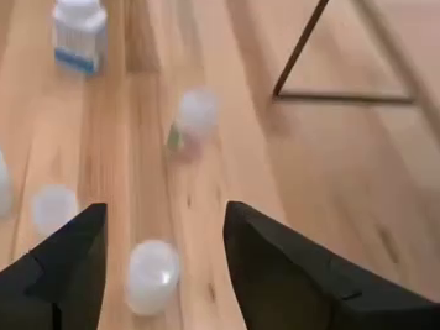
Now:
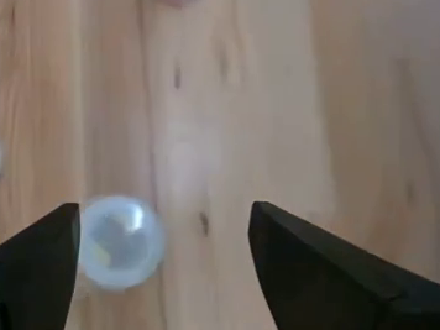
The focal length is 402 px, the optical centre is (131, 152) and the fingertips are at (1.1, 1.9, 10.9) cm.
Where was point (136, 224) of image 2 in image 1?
[165, 279]
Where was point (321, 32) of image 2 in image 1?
[280, 178]
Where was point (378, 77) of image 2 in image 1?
[322, 205]
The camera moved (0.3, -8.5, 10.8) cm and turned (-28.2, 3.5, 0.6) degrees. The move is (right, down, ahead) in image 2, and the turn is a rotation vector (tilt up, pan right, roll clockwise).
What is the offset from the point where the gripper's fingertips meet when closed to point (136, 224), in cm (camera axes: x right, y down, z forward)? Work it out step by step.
Same point in image 1: (165, 279)
Lens distortion: small
With the camera's turn undone = (165, 279) rotated by (28.2, -3.5, -0.6) degrees = (139, 76)
Disparity in y = 76 - 224 = -148 px
Pixels from centre = 76 - 152 = -76 px
Depth = (focal length * move down - pixels from centre * move ahead) / disparity = (402 * (-8.5) - (-76) * 10.8) / (-148) = (-3417 - (-820.8)) / (-148) = -2596.2 / (-148) = 17.5 cm
Right of the camera = (x - centre x) * depth / focal length = (136 - 131) * 17.5 / 402 = 0.2 cm
Down from the camera = (y - centre y) * depth / focal length = (224 - 152) * 17.5 / 402 = 3.1 cm
From the fingertips = (right, down, depth) - fingertips = (0.2, 3.1, 17.5) - (1.1, 1.9, 10.9) = (-0.9, 1.2, 6.6) cm
Would the fingertips close on that exact spot? no
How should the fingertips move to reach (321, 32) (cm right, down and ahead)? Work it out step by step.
Same point in image 1: (280, 178)
Lens distortion: small
With the camera's turn undone = (280, 178) rotated by (28.2, -3.5, -0.6) degrees = (264, -31)
Disparity in y = -31 - 32 = -63 px
Pixels from centre = -31 - 152 = -183 px
Depth = (focal length * move down - pixels from centre * move ahead) / disparity = (402 * (-8.5) - (-183) * 10.8) / (-63) = (-3417 - (-1976.4)) / (-63) = -1440.6 / (-63) = 22.9 cm
Right of the camera: about 11.0 cm
Down from the camera: about -6.9 cm
From the fingertips = (right, down, depth) - fingertips = (11.0, -6.9, 22.9) - (1.1, 1.9, 10.9) = (9.9, -8.8, 12.0) cm
Would the fingertips close on that exact spot? no
